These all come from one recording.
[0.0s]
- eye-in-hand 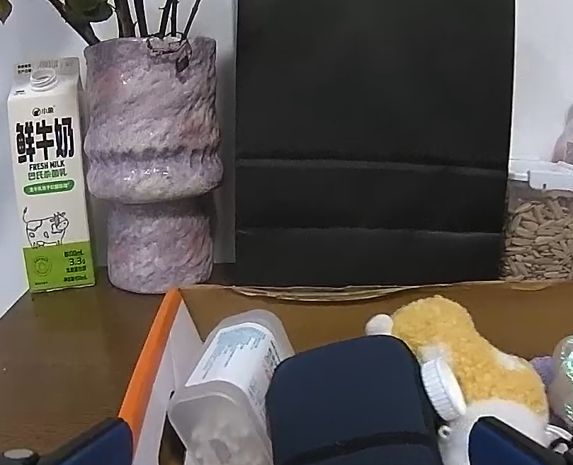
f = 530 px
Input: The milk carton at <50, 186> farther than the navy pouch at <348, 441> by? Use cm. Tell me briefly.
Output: 28.9 cm, approximately.
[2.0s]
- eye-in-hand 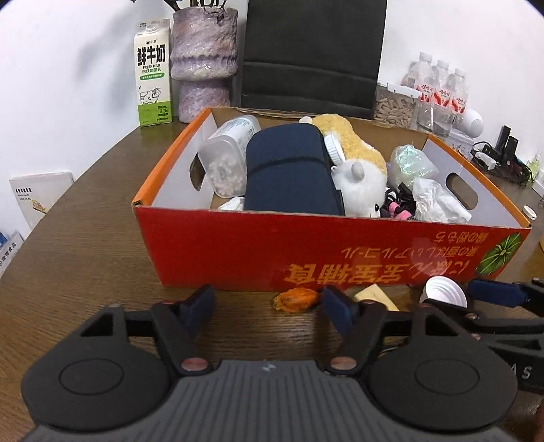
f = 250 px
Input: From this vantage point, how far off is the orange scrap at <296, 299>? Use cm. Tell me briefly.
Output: It's about 15.6 cm away.
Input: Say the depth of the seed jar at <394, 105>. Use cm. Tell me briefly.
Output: It's roughly 43.0 cm from the lens.
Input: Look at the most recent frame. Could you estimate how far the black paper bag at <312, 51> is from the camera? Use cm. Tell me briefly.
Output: Around 37.1 cm.
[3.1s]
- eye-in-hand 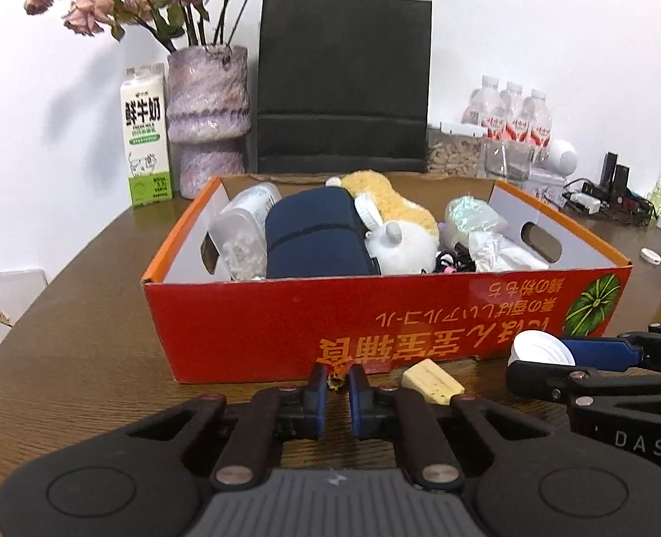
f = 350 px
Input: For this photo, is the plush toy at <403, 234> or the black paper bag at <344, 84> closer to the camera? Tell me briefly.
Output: the plush toy
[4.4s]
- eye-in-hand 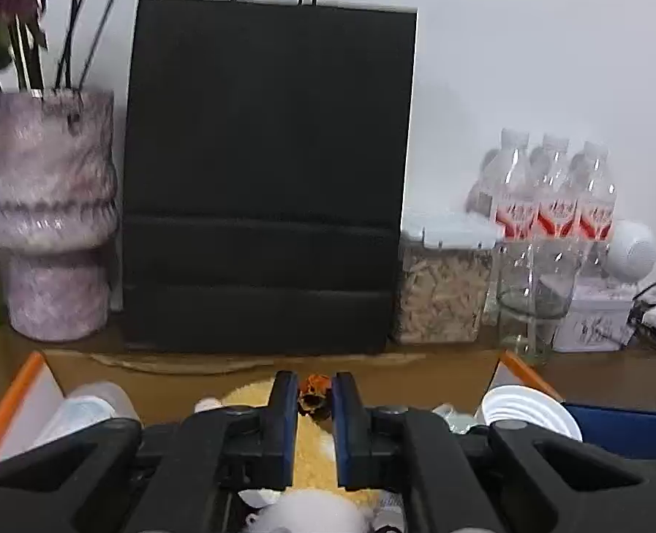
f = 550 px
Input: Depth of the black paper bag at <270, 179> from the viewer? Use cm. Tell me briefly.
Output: Close to 47.4 cm.
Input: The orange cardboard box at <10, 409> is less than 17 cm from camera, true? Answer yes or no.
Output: no
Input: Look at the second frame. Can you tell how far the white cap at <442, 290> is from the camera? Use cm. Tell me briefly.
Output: Around 15.6 cm.
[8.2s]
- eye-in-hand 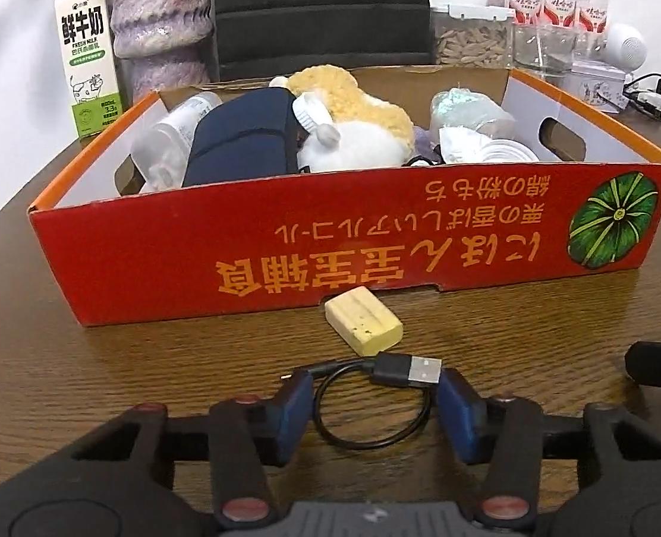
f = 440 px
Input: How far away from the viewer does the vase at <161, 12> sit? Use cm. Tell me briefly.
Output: 42.9 cm or so.
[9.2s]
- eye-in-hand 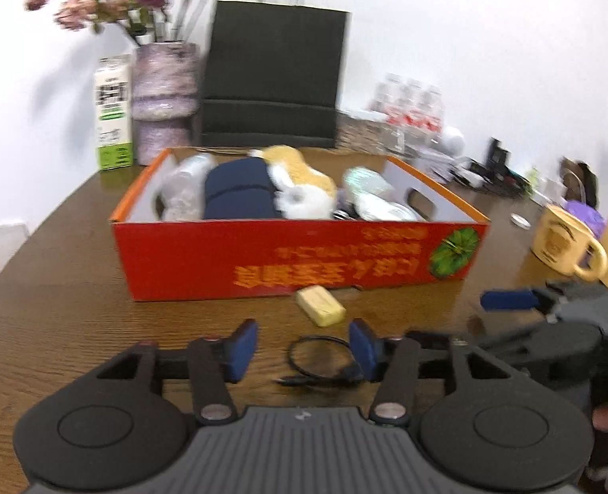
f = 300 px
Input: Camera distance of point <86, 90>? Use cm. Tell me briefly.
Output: It's roughly 46.4 cm from the lens.
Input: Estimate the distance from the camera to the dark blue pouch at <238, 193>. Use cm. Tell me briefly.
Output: Its depth is about 25.3 cm.
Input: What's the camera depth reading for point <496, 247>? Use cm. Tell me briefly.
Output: Roughly 37.1 cm.
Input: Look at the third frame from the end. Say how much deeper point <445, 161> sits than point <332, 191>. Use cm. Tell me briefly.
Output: Approximately 12.8 cm.
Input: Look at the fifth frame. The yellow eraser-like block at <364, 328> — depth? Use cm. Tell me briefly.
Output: Looks like 18.4 cm.
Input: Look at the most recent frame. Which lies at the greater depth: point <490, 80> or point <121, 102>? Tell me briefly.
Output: Point <490, 80> is the more distant one.
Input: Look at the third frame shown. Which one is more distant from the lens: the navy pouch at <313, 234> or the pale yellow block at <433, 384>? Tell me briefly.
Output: The navy pouch sits farther back.
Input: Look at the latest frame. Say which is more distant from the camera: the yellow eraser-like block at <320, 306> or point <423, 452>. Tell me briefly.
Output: The yellow eraser-like block at <320, 306> is the farther one.
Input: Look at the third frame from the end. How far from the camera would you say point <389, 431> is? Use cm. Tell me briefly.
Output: Its depth is about 10.4 cm.
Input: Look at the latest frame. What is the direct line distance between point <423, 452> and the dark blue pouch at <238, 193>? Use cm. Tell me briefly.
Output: My estimate is 24.0 cm.
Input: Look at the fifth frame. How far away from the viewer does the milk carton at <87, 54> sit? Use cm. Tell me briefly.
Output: Depth: 47.0 cm.
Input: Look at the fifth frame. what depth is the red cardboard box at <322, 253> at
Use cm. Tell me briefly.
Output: Roughly 19.3 cm.
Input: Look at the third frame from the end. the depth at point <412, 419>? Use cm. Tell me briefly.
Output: The depth is 10.1 cm.
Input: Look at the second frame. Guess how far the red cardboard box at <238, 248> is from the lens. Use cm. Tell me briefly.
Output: Around 13.9 cm.
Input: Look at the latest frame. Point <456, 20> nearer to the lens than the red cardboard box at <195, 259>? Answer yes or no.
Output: no
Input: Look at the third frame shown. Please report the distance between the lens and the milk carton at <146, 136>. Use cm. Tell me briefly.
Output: Somewhere near 47.3 cm.
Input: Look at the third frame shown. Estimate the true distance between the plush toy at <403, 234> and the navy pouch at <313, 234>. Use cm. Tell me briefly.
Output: Approximately 6.4 cm.
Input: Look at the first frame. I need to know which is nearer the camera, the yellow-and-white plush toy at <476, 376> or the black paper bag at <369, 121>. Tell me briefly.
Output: It's the yellow-and-white plush toy.
